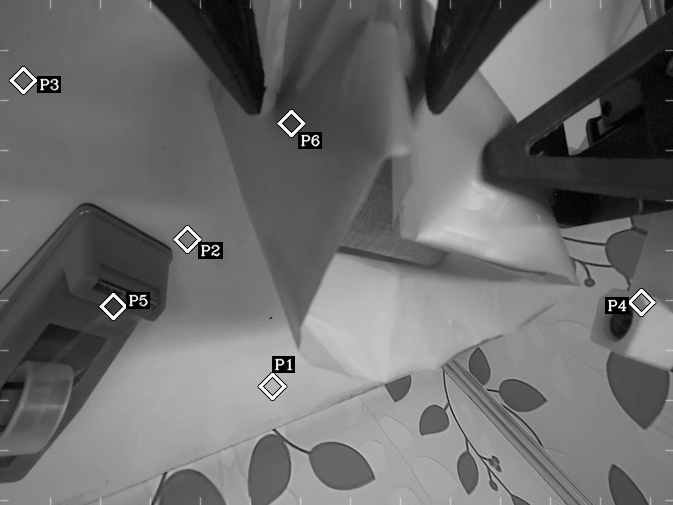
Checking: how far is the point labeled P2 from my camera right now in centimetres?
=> The depth at the point labeled P2 is 22.5 cm.
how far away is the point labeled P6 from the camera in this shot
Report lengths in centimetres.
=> The point labeled P6 sits 8.8 cm from the camera.
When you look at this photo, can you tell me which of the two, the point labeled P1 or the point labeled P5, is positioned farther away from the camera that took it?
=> When the point labeled P1 and the point labeled P5 are compared by camera distance, the farther is the point labeled P1.
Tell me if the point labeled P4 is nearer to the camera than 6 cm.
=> Nope
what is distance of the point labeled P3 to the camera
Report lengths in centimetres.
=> The depth of the point labeled P3 is 14.3 cm.
